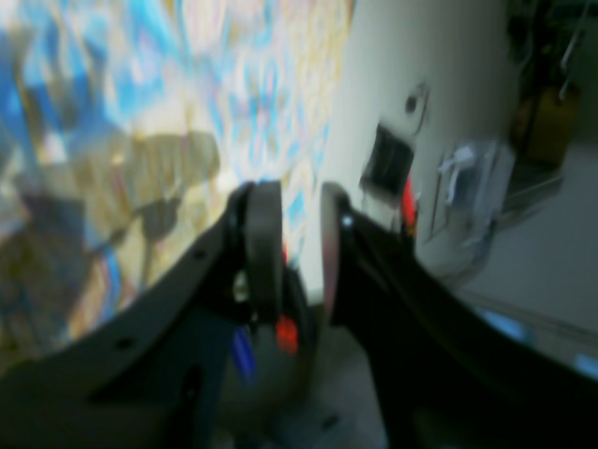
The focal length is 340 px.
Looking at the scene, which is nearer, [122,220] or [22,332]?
[22,332]

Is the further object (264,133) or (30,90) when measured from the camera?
(264,133)

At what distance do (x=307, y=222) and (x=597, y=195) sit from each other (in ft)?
2.929

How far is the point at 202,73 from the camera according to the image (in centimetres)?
20.4

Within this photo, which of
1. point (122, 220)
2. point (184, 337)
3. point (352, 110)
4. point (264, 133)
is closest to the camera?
point (184, 337)

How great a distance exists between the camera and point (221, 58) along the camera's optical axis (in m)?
0.213

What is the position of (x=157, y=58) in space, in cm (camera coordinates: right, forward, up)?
(-7.5, 18.0, 8.8)

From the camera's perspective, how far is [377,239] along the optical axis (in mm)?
87

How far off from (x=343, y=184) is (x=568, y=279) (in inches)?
33.46

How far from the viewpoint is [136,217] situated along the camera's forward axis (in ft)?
0.610

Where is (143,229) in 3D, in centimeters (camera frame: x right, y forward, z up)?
(-8.7, 19.0, -0.3)

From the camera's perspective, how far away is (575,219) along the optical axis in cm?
86.0

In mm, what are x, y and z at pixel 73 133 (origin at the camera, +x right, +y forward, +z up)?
(-103, 155, 42)

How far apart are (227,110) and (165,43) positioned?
5.3cm

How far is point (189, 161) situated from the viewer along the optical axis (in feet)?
0.677

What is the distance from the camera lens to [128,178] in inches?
7.03

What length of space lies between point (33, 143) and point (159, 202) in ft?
0.214

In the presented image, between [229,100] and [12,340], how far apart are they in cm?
17.3

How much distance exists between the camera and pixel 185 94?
0.197 metres

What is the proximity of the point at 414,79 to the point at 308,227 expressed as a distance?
11.07 inches

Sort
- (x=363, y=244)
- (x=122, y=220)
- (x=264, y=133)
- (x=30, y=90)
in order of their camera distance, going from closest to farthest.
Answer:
(x=363, y=244)
(x=30, y=90)
(x=122, y=220)
(x=264, y=133)

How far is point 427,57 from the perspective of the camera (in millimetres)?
480
